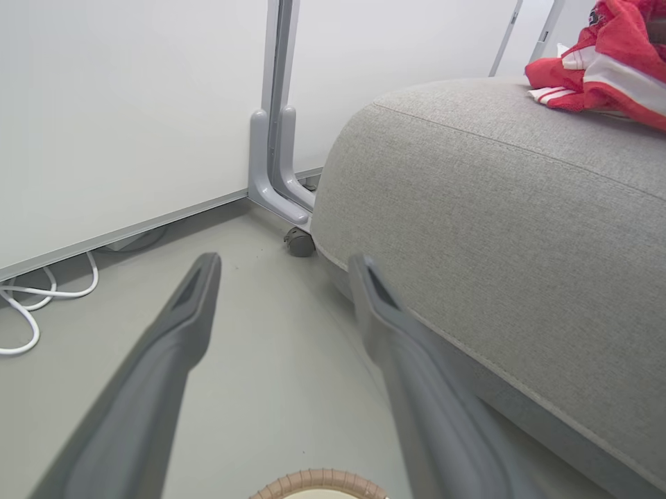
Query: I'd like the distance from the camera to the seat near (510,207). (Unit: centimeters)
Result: Looks like 32.0 centimeters.
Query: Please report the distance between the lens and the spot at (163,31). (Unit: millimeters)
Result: Looks like 422 millimeters.
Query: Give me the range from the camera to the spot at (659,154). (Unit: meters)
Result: It's 0.298 meters away.
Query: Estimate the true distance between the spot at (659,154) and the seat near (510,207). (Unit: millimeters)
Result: That's roughly 124 millimeters.
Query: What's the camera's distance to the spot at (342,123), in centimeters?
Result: The spot at (342,123) sits about 84.5 centimeters away.
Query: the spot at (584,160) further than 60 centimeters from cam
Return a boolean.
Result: false
